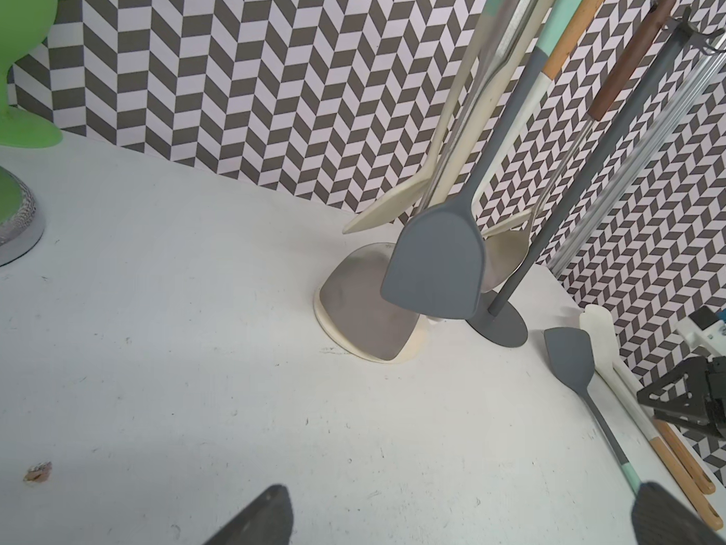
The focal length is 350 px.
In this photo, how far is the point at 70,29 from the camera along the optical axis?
44.1cm

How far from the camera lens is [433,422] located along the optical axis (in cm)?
34.7

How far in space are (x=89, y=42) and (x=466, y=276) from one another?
45.2 centimetres

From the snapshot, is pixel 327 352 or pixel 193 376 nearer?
pixel 193 376

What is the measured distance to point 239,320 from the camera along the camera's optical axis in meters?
0.36

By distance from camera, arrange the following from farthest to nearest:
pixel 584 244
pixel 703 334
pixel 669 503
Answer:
pixel 584 244 → pixel 703 334 → pixel 669 503

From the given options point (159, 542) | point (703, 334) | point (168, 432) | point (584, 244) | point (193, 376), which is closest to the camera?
point (159, 542)

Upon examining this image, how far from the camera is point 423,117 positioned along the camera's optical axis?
551mm

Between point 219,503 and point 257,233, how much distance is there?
299mm

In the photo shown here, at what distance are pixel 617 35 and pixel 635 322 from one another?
53.0 centimetres

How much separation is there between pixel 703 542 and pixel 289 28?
1.762 feet

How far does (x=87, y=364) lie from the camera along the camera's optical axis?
0.29 m

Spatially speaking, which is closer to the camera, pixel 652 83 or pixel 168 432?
pixel 168 432

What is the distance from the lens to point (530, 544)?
27.8cm

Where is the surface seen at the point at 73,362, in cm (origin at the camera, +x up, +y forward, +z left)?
(-6.0, 29.1, 19.3)

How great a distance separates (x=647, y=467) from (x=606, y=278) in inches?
17.94

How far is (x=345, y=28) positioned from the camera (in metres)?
0.47

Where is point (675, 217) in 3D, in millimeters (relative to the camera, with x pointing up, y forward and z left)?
(114, 613, -654)

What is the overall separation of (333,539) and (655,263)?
78.3 cm

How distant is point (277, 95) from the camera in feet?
1.64

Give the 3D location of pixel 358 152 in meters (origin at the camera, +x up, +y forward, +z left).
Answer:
(0.172, 0.566, -0.001)

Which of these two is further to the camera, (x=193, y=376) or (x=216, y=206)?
(x=216, y=206)

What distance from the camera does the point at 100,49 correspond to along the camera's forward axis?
17.86 inches
